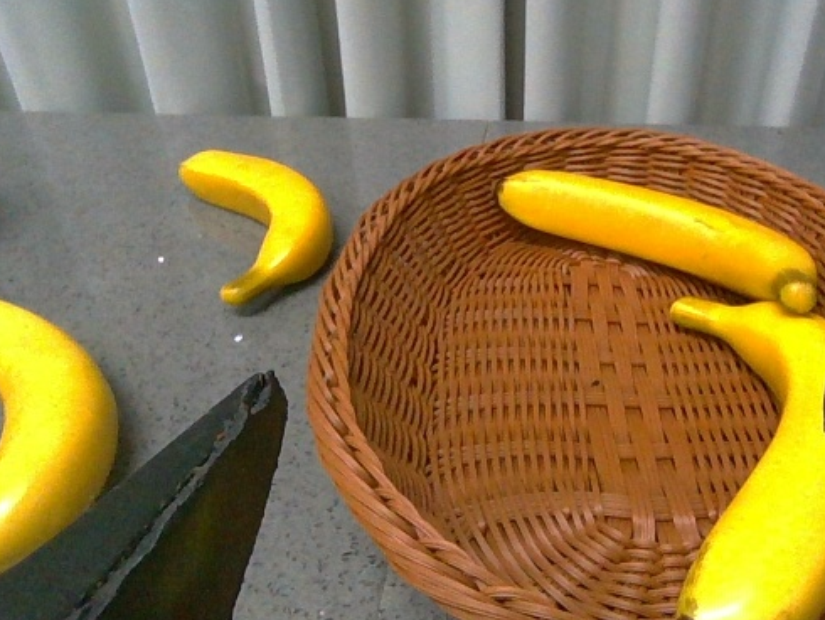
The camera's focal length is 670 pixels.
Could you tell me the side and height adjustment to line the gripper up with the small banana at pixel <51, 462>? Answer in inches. 6.5 inches left; 4.9 inches down
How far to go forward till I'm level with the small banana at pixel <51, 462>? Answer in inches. 3.6 inches
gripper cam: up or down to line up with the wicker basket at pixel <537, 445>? down
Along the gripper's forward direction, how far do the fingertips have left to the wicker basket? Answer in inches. 4.8 inches
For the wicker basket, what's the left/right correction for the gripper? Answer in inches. 0.6 inches right
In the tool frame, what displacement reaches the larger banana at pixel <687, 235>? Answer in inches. 4.0 inches right; 4.4 inches down; 9.3 inches forward
